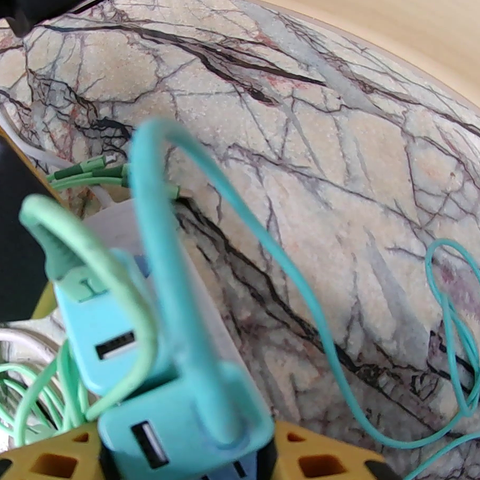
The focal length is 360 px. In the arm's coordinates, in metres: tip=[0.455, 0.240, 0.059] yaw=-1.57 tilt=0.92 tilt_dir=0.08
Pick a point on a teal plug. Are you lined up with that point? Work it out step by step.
Teal plug: pixel (182, 429)
Going straight down, the gripper lands at: (198, 414)
Gap right in the image ≈ -0.002 m
Gap up in the image ≈ -0.003 m
Image right, in the arm's axes = (cos(yaw), sin(yaw)) = (cos(-1.57), sin(-1.57)) = (0.001, -1.000)
Image up, in the arm's axes = (-sin(yaw), cos(yaw)) = (1.000, 0.001)
Move = gap right × image right + gap up × image up = -0.002 × (0.001, -1.000) + (-0.003) × (1.000, 0.001) = (-0.003, 0.002) m
New position = tip + move = (0.455, 0.240) + (-0.003, 0.002) = (0.452, 0.242) m
Length of the move = √((-0.003)² + 0.002²) = 0.004 m
Lined up (within 0.02 m)? 0.004 < 0.02, so yes
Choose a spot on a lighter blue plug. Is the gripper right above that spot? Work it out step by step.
Lighter blue plug: pixel (107, 334)
Going straight down, the gripper lands at: (198, 414)
Gap right in the image ≈ -0.024 m
Gap up in the image ≈ 0.022 m
Image right, in the arm's axes = (cos(yaw), sin(yaw)) = (cos(-1.57), sin(-1.57)) = (0.001, -1.000)
Image up, in the arm's axes = (-sin(yaw), cos(yaw)) = (1.000, 0.001)
Move = gap right × image right + gap up × image up = -0.024 × (0.001, -1.000) + 0.022 × (1.000, 0.001) = (0.022, 0.024) m
New position = tip + move = (0.455, 0.240) + (0.022, 0.024) = (0.477, 0.264) m
Length of the move = √(0.022² + 0.024²) = 0.033 m
Lined up (within 0.02 m)? 0.033 ≥ 0.02, so no
